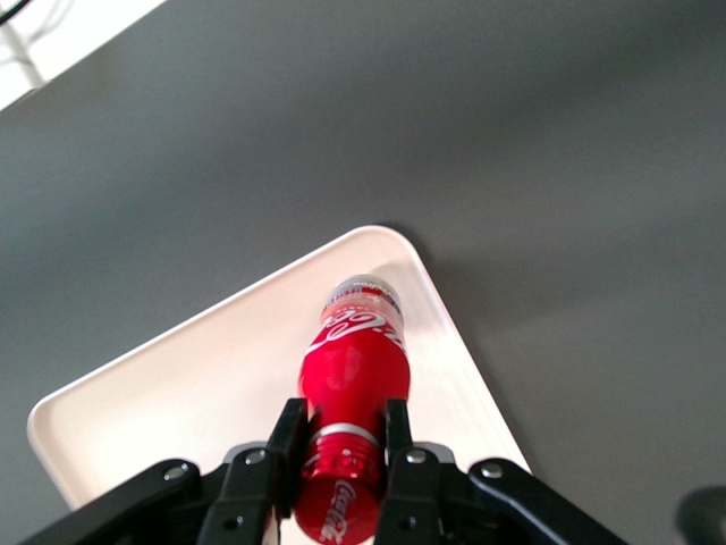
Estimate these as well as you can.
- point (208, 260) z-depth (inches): 13
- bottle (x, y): (351, 375)
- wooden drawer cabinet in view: nope
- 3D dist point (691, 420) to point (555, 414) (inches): 4
